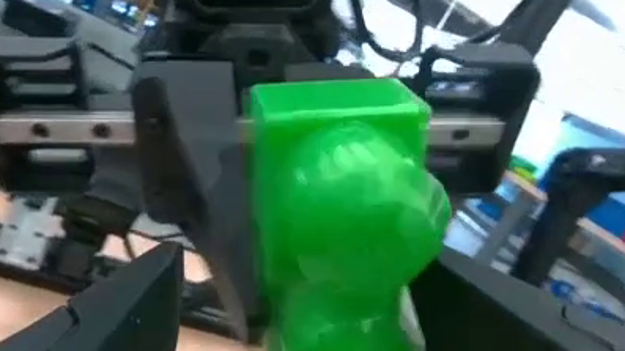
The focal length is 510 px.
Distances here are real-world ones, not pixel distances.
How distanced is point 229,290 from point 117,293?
33mm

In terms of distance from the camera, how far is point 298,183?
81 millimetres

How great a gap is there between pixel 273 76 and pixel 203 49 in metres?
0.024

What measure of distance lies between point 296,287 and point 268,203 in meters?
0.016

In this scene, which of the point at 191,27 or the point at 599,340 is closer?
the point at 599,340

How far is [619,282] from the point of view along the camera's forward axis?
3.823 meters

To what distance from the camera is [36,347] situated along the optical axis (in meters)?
0.059

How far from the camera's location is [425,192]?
0.082 meters

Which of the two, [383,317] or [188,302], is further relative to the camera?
[188,302]

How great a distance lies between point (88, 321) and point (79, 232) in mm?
531

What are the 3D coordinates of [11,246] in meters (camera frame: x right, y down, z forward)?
(-0.330, 0.078, 0.523)

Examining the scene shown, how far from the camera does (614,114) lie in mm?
4960

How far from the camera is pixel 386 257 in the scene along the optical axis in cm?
8.2

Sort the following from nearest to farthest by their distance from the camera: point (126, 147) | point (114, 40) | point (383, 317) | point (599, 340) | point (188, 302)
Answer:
point (599, 340), point (383, 317), point (126, 147), point (188, 302), point (114, 40)

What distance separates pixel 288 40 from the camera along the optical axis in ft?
0.533

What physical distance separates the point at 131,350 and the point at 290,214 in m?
0.031

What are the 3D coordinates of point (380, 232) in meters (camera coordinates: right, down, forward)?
(0.010, 0.009, 0.080)

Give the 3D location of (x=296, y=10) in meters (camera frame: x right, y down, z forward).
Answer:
(-0.006, -0.055, 0.168)

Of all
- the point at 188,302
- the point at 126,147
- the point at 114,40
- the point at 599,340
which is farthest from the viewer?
the point at 114,40

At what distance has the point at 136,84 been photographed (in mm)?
133

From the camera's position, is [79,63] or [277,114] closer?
[277,114]

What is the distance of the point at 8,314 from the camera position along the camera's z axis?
0.471 metres

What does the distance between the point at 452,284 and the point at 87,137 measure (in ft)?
0.373
